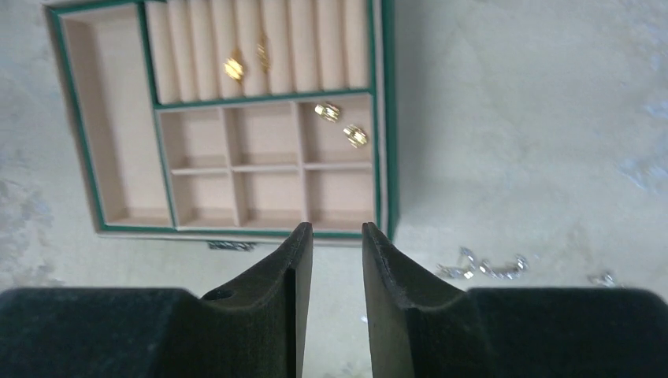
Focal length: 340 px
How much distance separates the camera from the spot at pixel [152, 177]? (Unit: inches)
10.2 inches

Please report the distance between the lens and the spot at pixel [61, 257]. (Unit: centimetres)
36.1 centimetres

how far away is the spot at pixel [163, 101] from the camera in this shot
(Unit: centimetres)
22.4 centimetres

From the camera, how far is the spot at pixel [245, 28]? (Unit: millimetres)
202 millimetres

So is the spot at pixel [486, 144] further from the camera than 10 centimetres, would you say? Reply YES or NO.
YES

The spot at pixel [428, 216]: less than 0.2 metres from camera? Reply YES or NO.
NO

